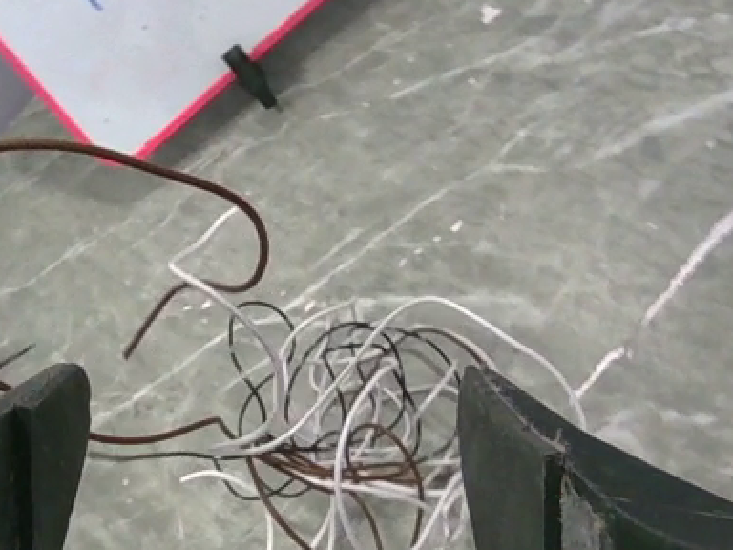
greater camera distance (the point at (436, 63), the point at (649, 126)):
point at (436, 63)
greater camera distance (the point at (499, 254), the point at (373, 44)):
point at (373, 44)
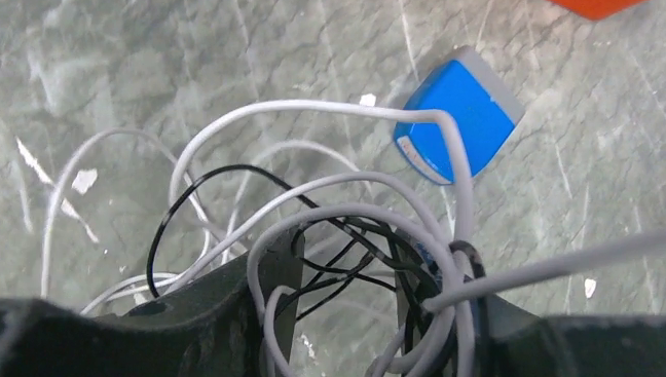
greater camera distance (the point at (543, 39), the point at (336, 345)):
point at (543, 39)
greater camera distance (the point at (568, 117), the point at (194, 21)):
point at (568, 117)
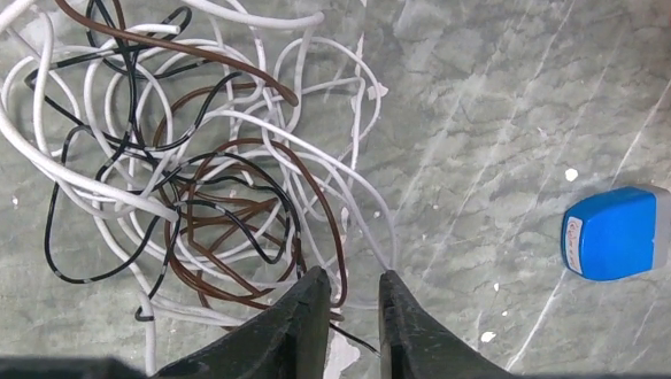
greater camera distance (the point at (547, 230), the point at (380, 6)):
point at (547, 230)
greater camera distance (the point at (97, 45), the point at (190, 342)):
point at (190, 342)
